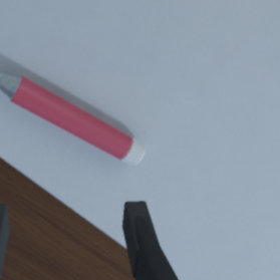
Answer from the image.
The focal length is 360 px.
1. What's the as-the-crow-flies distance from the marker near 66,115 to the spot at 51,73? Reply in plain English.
Around 2.3 cm.
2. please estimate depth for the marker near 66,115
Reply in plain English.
The marker near 66,115 sits about 17.9 cm away.
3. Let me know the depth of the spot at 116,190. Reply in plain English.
Around 22.3 cm.
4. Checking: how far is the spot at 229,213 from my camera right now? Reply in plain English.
Maybe 24.7 cm.
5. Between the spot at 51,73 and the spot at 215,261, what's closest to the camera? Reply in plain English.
It's the spot at 51,73.
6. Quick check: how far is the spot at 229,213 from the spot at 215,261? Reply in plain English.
It's about 4.6 cm.
